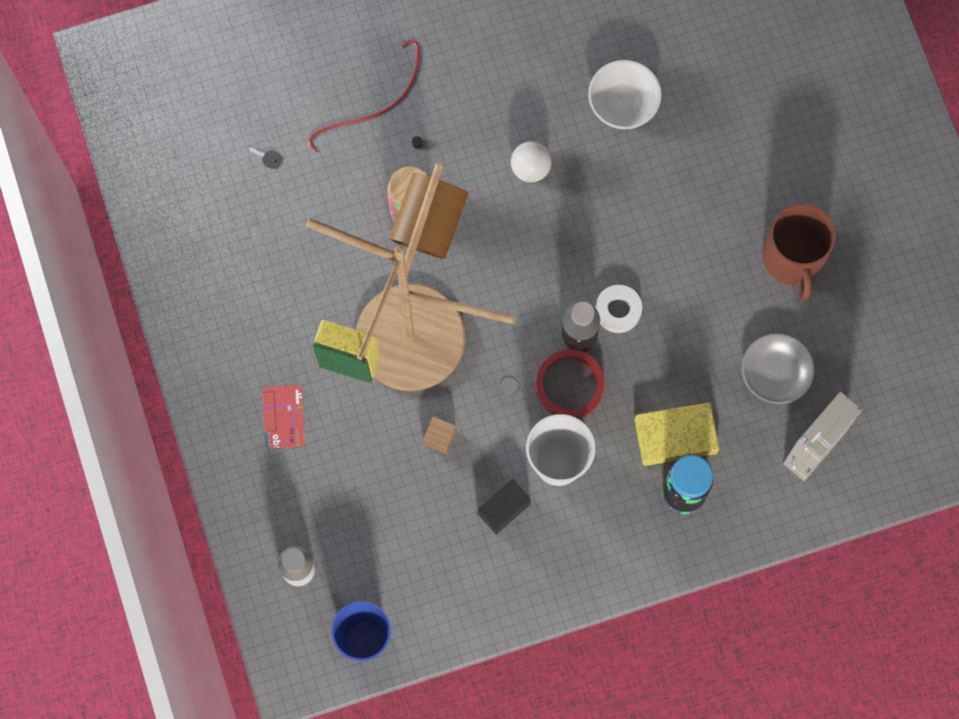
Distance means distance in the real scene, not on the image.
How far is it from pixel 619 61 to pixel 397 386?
0.563m

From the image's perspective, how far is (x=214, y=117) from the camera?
3250 mm

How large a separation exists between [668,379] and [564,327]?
0.174 metres

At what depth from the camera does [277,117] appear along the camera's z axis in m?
3.249

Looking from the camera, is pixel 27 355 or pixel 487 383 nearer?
pixel 487 383

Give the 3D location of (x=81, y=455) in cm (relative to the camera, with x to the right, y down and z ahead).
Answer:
(-49.7, 12.0, 285.1)

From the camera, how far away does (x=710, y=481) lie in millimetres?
2992

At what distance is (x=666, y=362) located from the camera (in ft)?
10.372

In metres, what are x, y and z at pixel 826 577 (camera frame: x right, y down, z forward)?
(0.571, 0.360, 3.753)

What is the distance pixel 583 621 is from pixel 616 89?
76.2 centimetres

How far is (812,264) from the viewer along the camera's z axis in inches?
121.72

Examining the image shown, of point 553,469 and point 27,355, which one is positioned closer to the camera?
point 553,469

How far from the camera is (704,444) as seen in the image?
3.102 metres

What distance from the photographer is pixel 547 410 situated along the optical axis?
3.143 m

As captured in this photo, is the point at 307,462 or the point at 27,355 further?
the point at 27,355

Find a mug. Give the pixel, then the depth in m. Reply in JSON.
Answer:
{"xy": [436, 217], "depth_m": 2.895}

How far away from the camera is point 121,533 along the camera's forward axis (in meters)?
2.848

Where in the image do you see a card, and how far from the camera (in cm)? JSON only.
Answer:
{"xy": [283, 416], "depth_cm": 314.4}

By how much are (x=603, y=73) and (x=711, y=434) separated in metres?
0.543
